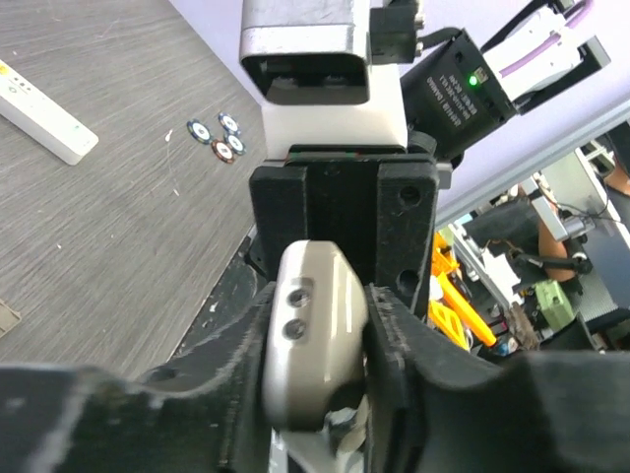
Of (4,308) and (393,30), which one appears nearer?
(393,30)

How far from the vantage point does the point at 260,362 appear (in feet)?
0.328

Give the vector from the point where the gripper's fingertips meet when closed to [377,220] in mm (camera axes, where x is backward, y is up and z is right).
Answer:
(-11, 25, 19)

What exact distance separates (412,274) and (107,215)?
0.337 m

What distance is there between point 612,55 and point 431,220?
754 mm

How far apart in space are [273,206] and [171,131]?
43.4 cm

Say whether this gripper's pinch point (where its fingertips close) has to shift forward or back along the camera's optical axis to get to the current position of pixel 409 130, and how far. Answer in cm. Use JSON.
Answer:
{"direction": "forward", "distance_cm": 8.9}

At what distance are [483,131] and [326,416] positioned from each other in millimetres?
189

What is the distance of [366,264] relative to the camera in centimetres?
18.5

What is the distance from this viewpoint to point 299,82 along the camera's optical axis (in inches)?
6.12

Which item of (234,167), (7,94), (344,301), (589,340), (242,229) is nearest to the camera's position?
(344,301)

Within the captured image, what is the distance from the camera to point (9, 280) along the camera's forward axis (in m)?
0.314

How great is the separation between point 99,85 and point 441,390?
1.759ft

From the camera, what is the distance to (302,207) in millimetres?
164

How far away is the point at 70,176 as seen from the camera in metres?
0.397

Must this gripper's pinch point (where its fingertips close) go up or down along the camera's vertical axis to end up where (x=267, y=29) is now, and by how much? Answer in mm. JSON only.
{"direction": "up", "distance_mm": 83}

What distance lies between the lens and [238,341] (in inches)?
3.80

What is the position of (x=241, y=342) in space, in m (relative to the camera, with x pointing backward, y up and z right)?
(-0.097, -0.024, -0.016)

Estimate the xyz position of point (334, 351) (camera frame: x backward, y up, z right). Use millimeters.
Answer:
(-95, -26, 4)

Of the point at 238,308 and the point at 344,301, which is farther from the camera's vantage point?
the point at 238,308

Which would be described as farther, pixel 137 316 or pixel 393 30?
pixel 137 316

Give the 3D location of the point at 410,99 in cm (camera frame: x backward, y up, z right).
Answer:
(-23.4, 7.6, 5.4)

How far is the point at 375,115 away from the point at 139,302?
302 millimetres

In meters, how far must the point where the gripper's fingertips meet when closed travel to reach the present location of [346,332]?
0.048

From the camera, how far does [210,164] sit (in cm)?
57.5

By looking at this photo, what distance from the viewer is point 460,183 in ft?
2.762

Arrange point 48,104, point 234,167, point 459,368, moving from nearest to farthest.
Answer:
point 459,368, point 48,104, point 234,167
